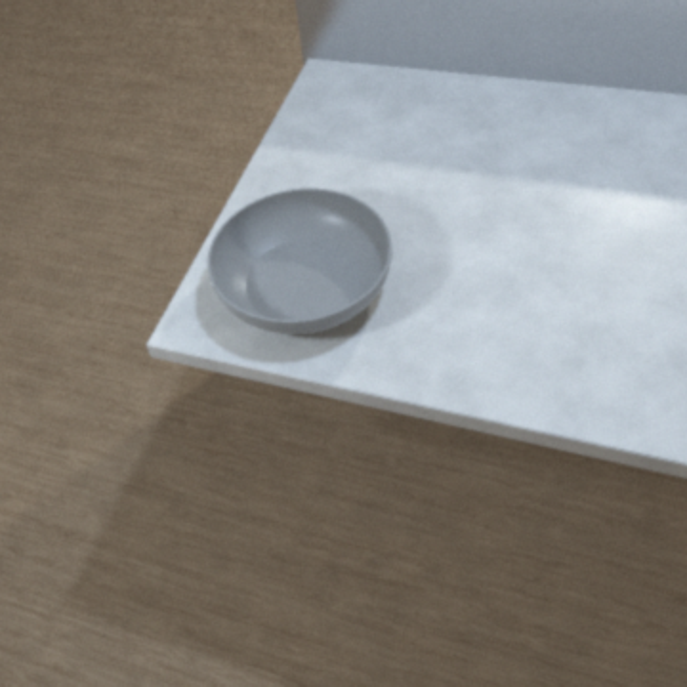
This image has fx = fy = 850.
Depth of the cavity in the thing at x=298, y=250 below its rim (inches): 2 inches
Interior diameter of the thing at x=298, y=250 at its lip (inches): 9 inches
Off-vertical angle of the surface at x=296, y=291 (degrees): 90°
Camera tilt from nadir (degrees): 38°
